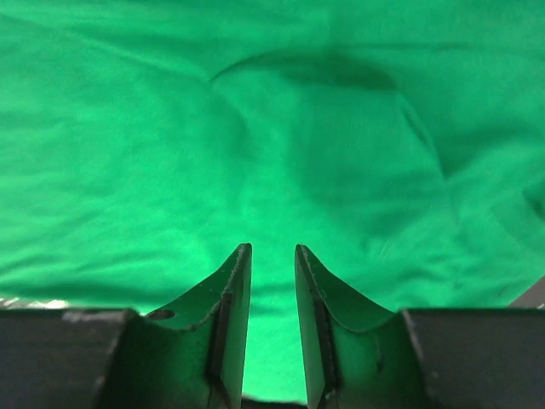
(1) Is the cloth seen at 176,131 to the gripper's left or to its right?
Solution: Left
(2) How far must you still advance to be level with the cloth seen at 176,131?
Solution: Approximately 58 mm
